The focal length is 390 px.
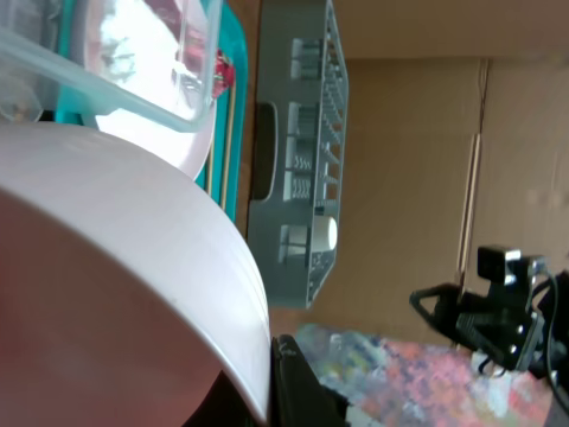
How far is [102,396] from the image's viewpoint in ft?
0.39

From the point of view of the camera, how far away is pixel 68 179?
0.06 metres

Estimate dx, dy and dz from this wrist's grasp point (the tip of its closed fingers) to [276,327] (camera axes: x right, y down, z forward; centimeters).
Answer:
(-1.3, 22.1, 76.4)

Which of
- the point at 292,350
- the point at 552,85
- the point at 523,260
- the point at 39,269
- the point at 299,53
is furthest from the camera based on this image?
the point at 552,85

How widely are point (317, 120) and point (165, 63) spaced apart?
425 mm

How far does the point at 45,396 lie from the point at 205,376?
5.1cm

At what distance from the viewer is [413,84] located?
1.09 meters

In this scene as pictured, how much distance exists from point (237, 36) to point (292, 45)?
0.14 metres

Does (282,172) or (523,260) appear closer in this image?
(523,260)

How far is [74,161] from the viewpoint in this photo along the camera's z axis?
0.213 feet

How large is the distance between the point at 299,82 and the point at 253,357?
563 mm

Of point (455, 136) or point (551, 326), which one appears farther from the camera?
point (455, 136)

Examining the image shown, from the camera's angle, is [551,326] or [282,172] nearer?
[551,326]

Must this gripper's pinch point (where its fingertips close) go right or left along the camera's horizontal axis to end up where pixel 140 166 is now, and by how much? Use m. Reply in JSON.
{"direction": "left", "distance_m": 0.025}

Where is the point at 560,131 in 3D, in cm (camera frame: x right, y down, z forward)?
(72.7, -21.8, 104.1)

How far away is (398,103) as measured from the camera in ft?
3.59

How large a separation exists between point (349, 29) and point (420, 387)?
1048 millimetres

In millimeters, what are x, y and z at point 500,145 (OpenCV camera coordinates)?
(583, -184, 1060)

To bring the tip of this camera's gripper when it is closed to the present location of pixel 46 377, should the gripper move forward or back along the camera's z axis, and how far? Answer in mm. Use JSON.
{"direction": "forward", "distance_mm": 21}

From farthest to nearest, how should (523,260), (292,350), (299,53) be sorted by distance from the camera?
(299,53) → (523,260) → (292,350)

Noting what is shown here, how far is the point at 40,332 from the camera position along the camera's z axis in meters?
0.11

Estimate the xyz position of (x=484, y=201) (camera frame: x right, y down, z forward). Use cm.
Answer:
(54.2, -3.4, 106.7)

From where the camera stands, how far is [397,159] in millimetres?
1097

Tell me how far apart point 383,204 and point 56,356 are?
1052mm

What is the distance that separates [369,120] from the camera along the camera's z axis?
1.11 meters

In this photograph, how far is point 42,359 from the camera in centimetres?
11.5

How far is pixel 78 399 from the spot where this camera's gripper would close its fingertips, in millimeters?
68
